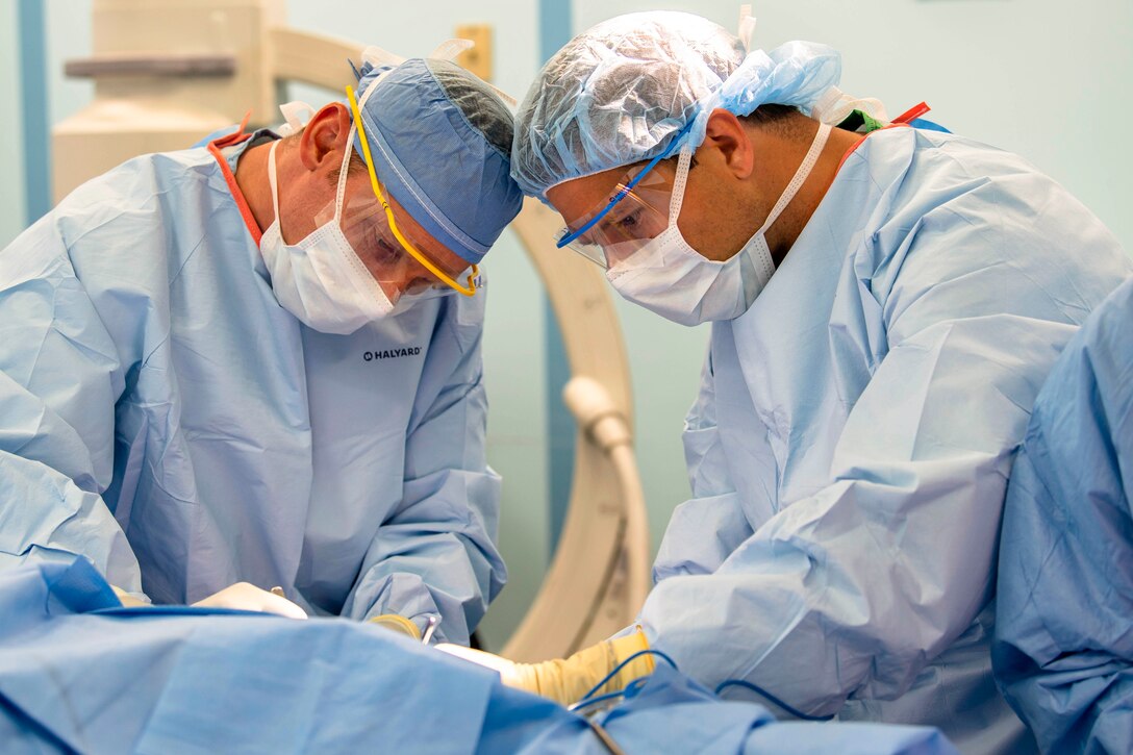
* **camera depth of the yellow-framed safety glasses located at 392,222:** 5.3 ft.
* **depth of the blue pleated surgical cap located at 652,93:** 5.0 ft.
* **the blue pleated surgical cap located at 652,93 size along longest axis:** 1.0 ft.
